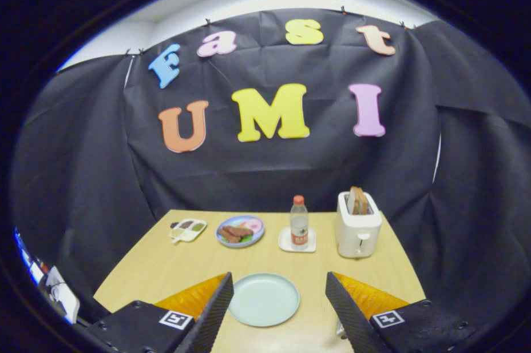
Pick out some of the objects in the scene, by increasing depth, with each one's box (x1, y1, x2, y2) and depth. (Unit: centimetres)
- light green plate: [228, 272, 300, 327]; 44.2 cm
- white toaster: [335, 191, 382, 258]; 51.5 cm
- plastic bottle: [290, 195, 308, 250]; 57.3 cm
- bread slice: [347, 186, 362, 215]; 58.5 cm
- white square tray: [279, 227, 316, 252]; 68.1 cm
- colorful foam letter: [348, 84, 386, 137]; 77.0 cm
- colorful foam letter: [232, 83, 310, 142]; 79.6 cm
- blue oval plate: [216, 215, 265, 248]; 79.7 cm
- colorful foam letter: [158, 100, 208, 153]; 85.2 cm

